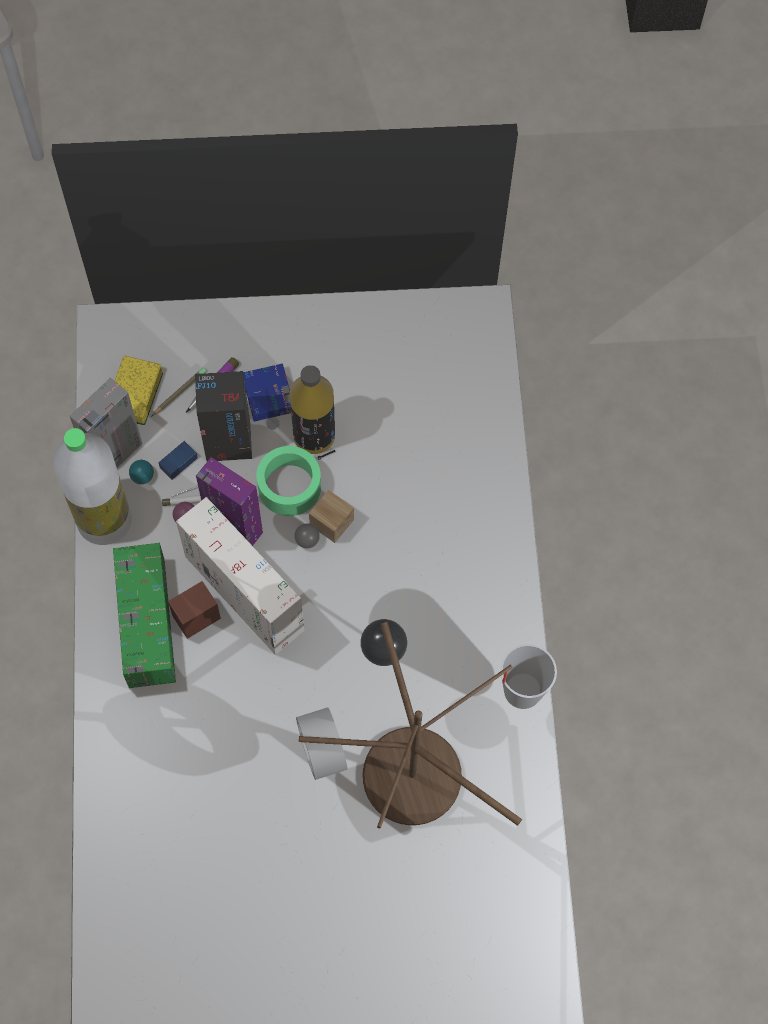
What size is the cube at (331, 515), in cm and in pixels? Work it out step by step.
Real span ≈ 6.2 cm
Opposite edges: (319, 531), (343, 501)
Apparent span = sqrt((343 - 319)^2 + (531 - 501)^2) = 38 px
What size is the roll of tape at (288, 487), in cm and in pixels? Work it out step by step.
Real span ≈ 11.1 cm
Opposite edges: (288, 446), (288, 515)
Apparent span = 515 - 446 = 69 px
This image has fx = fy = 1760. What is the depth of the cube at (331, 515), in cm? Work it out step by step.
Distance = focal length * real span / apparent span = 1760 * 6.2 / 38 = 287.2 cm
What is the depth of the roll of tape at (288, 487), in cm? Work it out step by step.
Distance = focal length * real span / apparent span = 1760 * 11.1 / 69 = 283.1 cm
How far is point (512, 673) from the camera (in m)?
2.600
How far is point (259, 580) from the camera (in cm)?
261.0
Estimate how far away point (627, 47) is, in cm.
427.6
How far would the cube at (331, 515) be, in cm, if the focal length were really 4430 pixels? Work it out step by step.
Distance = focal length * real span / apparent span = 4430 * 6.2 / 38 = 722.8 cm
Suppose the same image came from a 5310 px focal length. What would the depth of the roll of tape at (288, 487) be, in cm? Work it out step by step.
Distance = focal length * real span / apparent span = 5310 * 11.1 / 69 = 854.2 cm
